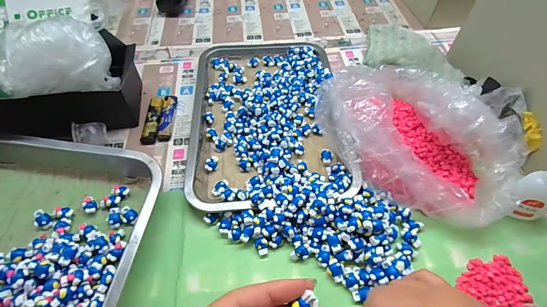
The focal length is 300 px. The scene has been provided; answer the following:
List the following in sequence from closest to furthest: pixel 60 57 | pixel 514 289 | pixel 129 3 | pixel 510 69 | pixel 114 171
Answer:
pixel 514 289 → pixel 60 57 → pixel 114 171 → pixel 510 69 → pixel 129 3

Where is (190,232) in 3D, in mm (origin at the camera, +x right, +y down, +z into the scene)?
(-93, 89, 336)

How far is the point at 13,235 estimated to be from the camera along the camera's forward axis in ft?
1.079

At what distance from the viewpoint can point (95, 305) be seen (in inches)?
10.44

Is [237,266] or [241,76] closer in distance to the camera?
[237,266]

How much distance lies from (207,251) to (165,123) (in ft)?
0.639

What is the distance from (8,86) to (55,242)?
0.186 m

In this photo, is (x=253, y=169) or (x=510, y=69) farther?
(x=510, y=69)

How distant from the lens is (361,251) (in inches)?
12.24

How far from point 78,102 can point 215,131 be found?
0.572ft

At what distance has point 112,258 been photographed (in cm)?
31.0

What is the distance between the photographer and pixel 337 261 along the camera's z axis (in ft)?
1.010

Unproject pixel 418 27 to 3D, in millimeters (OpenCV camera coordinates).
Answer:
(284, -247, 585)

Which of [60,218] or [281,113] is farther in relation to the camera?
[281,113]

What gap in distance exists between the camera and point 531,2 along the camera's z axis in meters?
0.374

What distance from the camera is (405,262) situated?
1.002 ft

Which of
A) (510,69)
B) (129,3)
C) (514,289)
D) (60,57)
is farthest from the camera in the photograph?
(129,3)

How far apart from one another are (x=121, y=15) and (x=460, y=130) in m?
0.639

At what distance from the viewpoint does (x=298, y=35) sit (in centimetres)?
56.9

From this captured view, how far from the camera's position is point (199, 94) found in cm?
44.8

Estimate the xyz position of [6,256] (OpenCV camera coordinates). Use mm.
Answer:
(-272, 105, 304)

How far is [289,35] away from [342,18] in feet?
0.406

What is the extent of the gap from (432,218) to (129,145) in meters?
0.391
